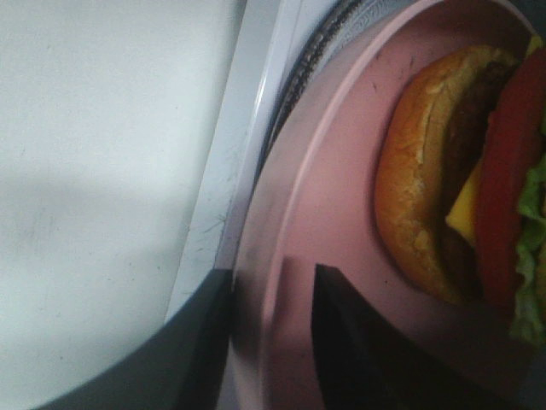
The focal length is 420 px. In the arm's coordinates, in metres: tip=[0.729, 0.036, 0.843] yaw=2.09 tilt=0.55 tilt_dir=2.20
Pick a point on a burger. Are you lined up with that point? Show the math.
Burger: at (426, 171)
Where the gripper would land: (163, 203)
Error right in the image ≈ 0.081 m
Error up in the image ≈ 0.023 m
Image right, in the arm's axes = (cos(yaw), sin(yaw)) = (cos(2.09), sin(2.09)) = (-0.496, 0.868)
Image up, in the arm's axes = (-sin(yaw), cos(yaw)) = (-0.868, -0.496)
Move = error right × image right + error up × image up = 0.081 × (-0.496, 0.868) + 0.023 × (-0.868, -0.496) = (-0.060, 0.059) m
Target = tip + move = (0.729, 0.036) + (-0.060, 0.059) = (0.669, 0.095) m
Length of the move = √((-0.060)² + 0.059²) = 0.084 m
Lined up (within 0.02 m)? 0.084 ≥ 0.02, so no
